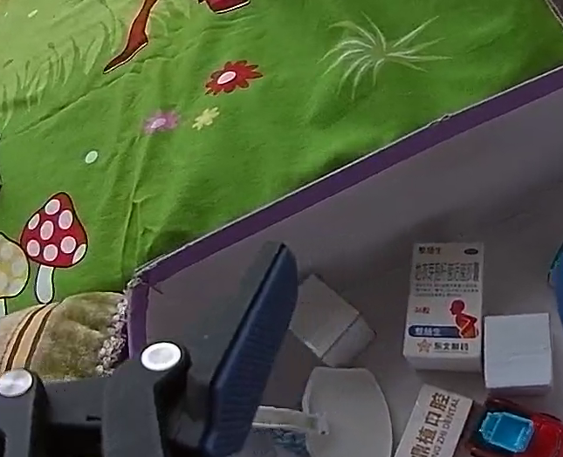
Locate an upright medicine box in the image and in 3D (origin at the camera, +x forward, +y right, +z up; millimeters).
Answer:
(445, 307), at (276, 85, -44)

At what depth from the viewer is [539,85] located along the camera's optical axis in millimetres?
231

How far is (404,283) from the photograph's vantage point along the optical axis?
33.3cm

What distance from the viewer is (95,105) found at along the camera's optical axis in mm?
357

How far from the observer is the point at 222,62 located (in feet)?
1.075

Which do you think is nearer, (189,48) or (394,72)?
(394,72)

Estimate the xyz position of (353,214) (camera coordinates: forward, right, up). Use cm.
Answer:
(27.4, 3.7, 0.7)

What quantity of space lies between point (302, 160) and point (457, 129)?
0.257 ft

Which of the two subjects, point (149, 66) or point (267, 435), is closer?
point (267, 435)

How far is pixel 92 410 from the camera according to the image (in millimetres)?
80

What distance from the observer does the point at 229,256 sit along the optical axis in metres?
0.273

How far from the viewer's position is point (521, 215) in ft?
1.045

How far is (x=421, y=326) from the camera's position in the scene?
0.277 m

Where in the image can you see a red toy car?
(521, 437)

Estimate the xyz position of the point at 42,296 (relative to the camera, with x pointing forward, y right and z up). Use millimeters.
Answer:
(294, -142, -45)

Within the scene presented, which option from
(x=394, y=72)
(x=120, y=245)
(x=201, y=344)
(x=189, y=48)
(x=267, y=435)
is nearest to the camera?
(x=201, y=344)

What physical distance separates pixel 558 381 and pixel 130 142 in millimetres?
288

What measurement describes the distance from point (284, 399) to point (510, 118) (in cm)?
21.6

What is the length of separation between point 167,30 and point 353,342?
250mm
